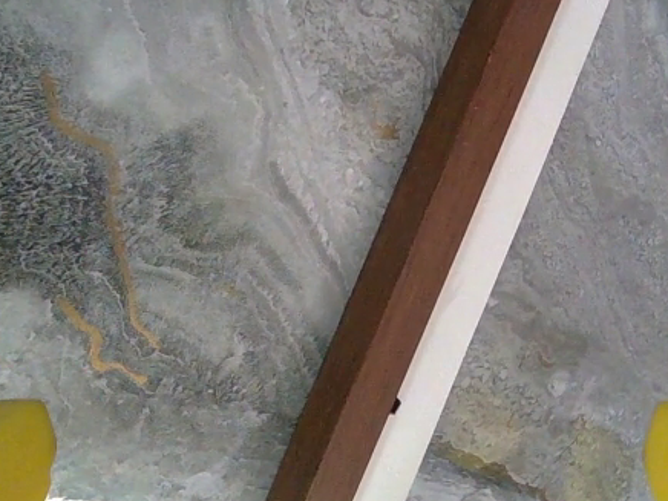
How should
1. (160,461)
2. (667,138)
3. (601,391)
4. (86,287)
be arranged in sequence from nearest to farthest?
(86,287), (160,461), (667,138), (601,391)

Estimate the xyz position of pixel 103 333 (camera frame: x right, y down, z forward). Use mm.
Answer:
(-50, 18, 132)

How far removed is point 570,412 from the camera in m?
0.223

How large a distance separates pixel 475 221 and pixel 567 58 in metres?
0.055

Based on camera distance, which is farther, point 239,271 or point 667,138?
point 667,138

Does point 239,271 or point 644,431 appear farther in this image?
point 644,431

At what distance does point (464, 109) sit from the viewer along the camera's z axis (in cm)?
14.8

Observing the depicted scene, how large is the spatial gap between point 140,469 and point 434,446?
0.091 meters

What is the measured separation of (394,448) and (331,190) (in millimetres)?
81

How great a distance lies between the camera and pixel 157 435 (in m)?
0.145

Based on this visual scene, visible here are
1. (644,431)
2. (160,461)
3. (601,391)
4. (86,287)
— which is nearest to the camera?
(86,287)

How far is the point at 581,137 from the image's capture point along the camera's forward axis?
0.611 ft

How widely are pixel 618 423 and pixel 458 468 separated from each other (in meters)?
0.082

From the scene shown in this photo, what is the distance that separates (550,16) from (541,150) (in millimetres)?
42

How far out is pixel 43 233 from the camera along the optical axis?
121 millimetres

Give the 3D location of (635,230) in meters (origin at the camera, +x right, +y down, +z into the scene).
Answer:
(0.107, -0.007, 0.212)

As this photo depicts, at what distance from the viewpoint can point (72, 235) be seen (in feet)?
0.405

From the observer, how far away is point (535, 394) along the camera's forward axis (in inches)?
8.26

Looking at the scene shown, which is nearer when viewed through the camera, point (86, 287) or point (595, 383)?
point (86, 287)

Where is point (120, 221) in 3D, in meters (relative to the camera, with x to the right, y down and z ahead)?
(-0.045, -0.006, 0.127)

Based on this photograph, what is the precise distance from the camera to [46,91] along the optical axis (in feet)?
0.372

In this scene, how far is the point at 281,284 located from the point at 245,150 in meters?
0.035

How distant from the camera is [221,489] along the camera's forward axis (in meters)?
0.158
